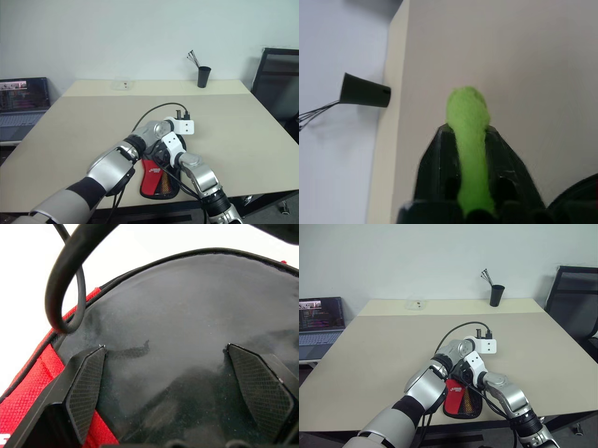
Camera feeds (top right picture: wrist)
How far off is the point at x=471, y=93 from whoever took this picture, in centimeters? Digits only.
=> 8.9
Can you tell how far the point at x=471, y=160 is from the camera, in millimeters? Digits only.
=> 66
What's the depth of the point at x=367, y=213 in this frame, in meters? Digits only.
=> 0.518
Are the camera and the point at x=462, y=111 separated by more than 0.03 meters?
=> Yes
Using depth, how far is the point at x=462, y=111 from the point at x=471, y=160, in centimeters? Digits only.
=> 2.3
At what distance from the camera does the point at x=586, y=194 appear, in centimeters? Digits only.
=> 10.2
